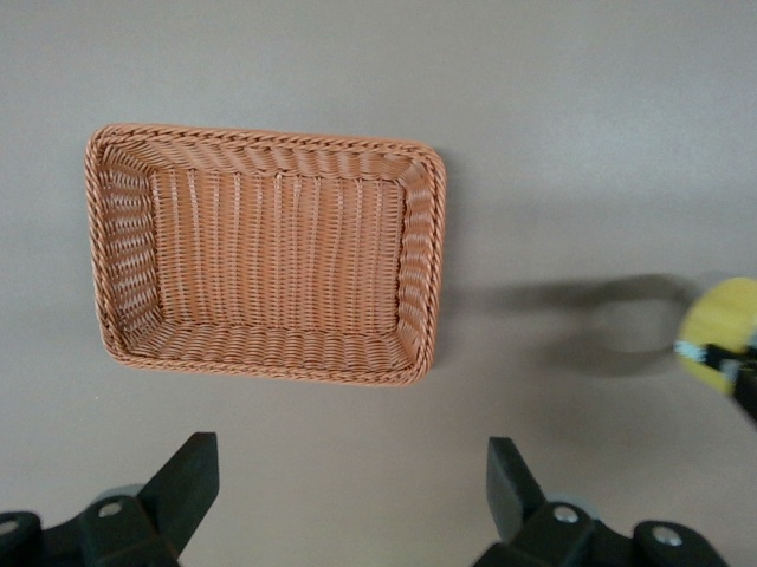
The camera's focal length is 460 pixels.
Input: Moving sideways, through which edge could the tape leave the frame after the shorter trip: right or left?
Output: Right
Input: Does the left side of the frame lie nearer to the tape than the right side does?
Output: No
